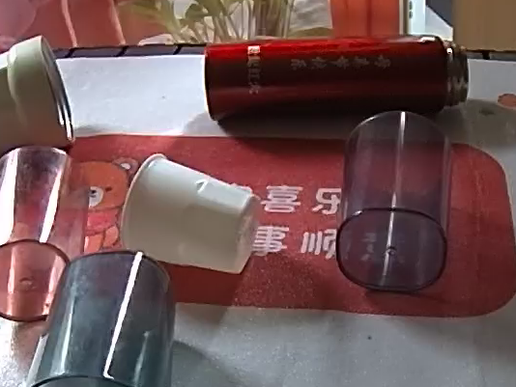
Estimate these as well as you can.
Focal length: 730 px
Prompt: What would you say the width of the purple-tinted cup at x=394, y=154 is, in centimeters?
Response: 6 cm

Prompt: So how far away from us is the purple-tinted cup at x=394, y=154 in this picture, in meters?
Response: 0.41 m

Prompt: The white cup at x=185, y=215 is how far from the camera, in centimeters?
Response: 40 cm

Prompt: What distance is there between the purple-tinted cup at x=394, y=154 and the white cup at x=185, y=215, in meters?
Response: 0.12 m

